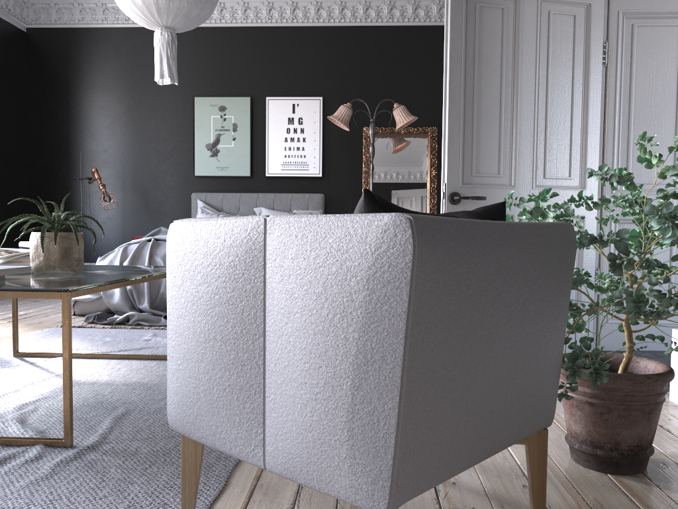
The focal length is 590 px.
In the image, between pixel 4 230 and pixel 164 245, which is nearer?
pixel 164 245

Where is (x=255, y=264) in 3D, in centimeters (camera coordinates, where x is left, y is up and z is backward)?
(18, 0, -126)

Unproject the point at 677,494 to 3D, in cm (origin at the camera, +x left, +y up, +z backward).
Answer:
(-102, -68, -176)

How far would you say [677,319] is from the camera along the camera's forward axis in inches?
152

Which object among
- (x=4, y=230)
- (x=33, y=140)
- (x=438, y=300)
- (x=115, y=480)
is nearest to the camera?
(x=438, y=300)

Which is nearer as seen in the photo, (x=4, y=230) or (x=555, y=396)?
(x=555, y=396)

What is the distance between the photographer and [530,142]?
366 cm

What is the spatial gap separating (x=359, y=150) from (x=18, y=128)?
458 centimetres

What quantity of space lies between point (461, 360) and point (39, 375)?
2.70 meters

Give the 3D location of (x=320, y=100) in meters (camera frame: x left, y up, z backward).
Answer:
(0.24, 2.21, -7.82)

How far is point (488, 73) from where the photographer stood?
3.60 m

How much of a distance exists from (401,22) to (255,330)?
733 centimetres

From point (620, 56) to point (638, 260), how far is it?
2540 millimetres

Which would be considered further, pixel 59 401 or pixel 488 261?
pixel 59 401

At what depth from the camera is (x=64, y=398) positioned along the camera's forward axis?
80.8 inches

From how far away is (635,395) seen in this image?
183cm

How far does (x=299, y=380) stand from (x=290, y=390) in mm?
39

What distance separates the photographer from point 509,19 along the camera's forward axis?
361 cm

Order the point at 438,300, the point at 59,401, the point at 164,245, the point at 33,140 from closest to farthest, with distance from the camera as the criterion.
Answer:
the point at 438,300 < the point at 59,401 < the point at 164,245 < the point at 33,140

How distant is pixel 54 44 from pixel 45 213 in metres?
6.47

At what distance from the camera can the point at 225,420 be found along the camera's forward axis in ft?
4.38

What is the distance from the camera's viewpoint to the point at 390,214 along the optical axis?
1036 mm

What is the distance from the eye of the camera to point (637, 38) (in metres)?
3.80
